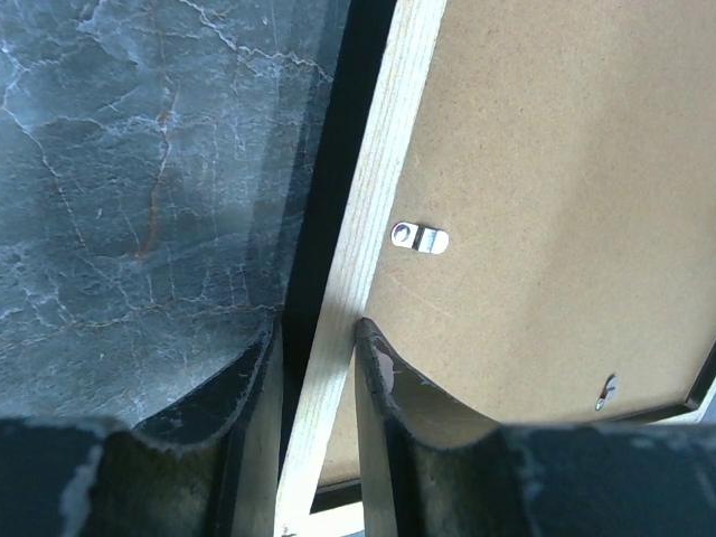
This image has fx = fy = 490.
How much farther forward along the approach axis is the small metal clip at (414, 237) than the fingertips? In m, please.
0.025 m

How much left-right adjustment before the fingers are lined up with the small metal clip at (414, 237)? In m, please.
right: 0.030 m

